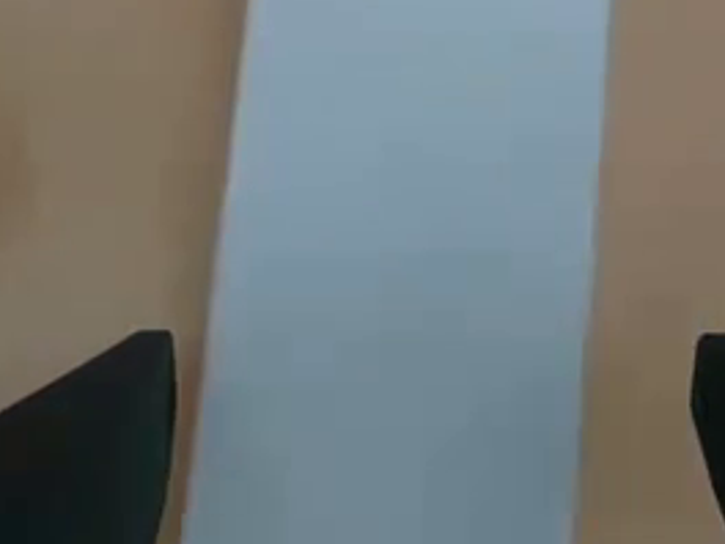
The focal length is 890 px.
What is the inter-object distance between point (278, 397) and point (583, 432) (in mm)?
47

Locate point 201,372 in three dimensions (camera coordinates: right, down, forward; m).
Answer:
(-0.025, 0.015, 0.137)

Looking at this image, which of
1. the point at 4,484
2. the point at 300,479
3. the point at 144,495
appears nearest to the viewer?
the point at 4,484

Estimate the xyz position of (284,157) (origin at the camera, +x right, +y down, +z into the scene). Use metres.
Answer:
(-0.012, -0.018, 0.138)

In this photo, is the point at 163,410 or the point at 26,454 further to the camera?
the point at 163,410

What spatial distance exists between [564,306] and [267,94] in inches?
2.24

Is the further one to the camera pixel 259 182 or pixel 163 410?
pixel 259 182

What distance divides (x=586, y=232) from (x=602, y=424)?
3.0 cm

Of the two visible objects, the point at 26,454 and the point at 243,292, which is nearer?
the point at 26,454

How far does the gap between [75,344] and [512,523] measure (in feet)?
0.24

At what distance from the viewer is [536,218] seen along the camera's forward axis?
5.53 inches

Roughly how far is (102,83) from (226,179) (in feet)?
0.09

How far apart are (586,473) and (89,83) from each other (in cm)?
10.0

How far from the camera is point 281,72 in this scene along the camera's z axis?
139 mm

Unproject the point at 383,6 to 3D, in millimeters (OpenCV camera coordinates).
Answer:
(3, -43, 141)

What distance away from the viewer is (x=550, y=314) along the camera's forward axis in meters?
0.14

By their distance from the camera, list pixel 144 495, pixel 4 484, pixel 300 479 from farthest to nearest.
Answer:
pixel 300 479, pixel 144 495, pixel 4 484

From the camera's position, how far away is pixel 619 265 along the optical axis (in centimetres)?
14.2

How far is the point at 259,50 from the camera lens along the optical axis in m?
0.14

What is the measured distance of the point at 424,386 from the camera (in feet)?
0.45

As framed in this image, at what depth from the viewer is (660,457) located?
0.14 meters

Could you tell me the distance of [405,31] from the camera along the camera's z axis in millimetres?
141

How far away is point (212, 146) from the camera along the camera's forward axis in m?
0.14
